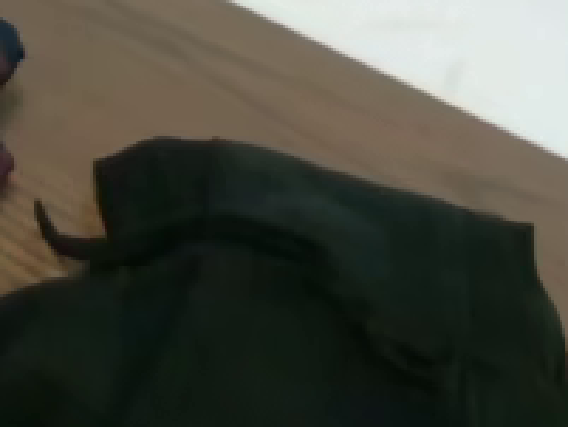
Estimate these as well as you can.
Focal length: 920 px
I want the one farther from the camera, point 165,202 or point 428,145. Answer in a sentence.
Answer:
Point 428,145 is further.
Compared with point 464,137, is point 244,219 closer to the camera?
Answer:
Yep.
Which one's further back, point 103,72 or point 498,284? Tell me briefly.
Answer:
Point 103,72, by depth.
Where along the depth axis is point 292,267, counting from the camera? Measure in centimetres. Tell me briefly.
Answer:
33.2 centimetres or so.
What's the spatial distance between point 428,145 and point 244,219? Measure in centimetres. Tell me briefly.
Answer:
Roughly 25.0 centimetres.
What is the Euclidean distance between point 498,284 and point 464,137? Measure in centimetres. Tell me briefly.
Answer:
Looks like 21.0 centimetres.
